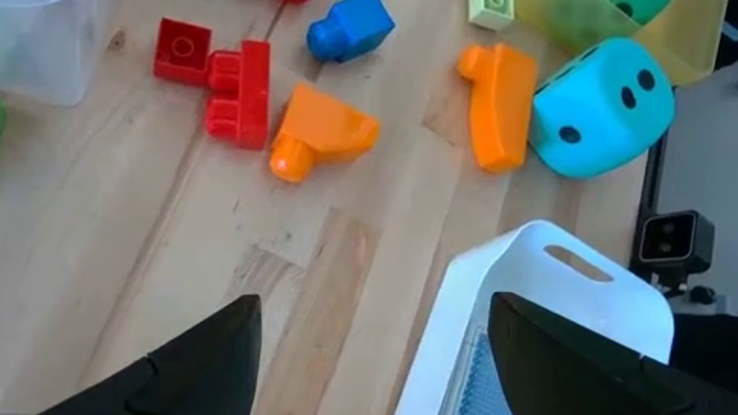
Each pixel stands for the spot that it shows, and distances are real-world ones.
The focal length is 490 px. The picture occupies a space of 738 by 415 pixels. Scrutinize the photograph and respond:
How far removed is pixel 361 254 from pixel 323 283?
0.035 meters

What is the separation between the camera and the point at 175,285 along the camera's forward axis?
291 millimetres

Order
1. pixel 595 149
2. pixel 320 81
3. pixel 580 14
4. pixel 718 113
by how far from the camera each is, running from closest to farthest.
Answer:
1. pixel 320 81
2. pixel 595 149
3. pixel 580 14
4. pixel 718 113

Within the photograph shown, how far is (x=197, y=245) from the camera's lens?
0.989 ft

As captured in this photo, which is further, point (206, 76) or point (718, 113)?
point (718, 113)

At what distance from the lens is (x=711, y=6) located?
1.626ft

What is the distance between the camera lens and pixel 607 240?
447 mm

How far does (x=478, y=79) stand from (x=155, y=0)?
247 mm

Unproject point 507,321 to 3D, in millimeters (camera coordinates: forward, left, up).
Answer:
(98, -27, -22)

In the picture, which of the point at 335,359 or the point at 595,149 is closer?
the point at 335,359

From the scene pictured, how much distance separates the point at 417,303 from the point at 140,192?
20.2 cm

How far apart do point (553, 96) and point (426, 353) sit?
8.59 inches

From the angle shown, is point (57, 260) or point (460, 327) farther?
point (460, 327)

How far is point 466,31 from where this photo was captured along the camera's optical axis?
0.432m

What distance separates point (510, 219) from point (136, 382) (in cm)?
37.4

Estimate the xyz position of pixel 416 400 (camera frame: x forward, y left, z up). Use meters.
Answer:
(0.312, -0.030, -0.123)

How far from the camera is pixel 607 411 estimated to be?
2.71 inches

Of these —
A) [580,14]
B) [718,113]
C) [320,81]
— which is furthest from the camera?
[718,113]

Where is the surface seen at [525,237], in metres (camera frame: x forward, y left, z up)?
(0.329, -0.102, -0.020)

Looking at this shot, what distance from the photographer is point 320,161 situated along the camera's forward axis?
338 millimetres

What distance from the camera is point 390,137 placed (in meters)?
0.377

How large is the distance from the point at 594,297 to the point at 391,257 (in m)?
0.152

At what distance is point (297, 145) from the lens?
31.4 centimetres
